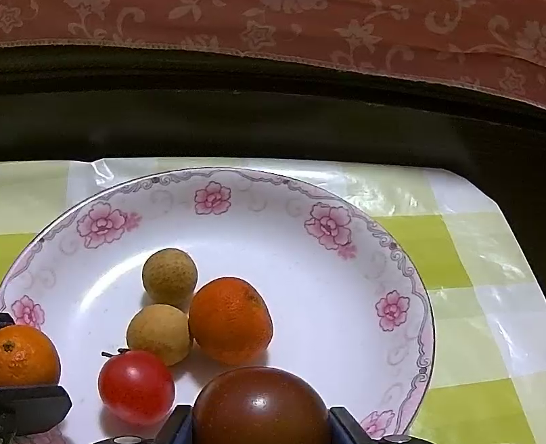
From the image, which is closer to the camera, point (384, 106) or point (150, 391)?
point (150, 391)

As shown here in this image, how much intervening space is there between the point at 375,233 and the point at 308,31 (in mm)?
132

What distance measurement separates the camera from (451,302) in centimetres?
23.7

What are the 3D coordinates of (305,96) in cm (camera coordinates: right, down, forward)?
(1.9, -7.5, 29.2)

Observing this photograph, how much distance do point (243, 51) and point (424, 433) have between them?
0.23 meters

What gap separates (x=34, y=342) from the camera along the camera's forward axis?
0.487 feet

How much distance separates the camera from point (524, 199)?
1.068 ft

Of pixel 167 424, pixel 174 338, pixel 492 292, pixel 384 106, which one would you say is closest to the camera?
pixel 167 424

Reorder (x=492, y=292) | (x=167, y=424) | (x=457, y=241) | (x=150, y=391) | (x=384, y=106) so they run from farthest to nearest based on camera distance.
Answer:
(x=384, y=106)
(x=457, y=241)
(x=492, y=292)
(x=150, y=391)
(x=167, y=424)

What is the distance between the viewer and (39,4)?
0.26m

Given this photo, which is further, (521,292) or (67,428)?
(521,292)

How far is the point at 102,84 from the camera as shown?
291mm

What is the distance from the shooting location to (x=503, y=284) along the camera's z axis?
9.71 inches

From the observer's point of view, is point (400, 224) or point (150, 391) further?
point (400, 224)

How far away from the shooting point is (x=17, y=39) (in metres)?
0.28

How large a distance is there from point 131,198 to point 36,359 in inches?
4.49

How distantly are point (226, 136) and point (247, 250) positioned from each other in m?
0.09

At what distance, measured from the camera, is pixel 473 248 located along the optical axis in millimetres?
265

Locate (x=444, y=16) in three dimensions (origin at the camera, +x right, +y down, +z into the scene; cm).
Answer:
(10.1, -12.5, 27.0)

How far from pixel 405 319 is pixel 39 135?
252 mm

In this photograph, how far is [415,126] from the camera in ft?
0.98

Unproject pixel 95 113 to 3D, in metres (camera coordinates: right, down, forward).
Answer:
(-0.110, -0.070, 0.295)

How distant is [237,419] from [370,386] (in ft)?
0.27
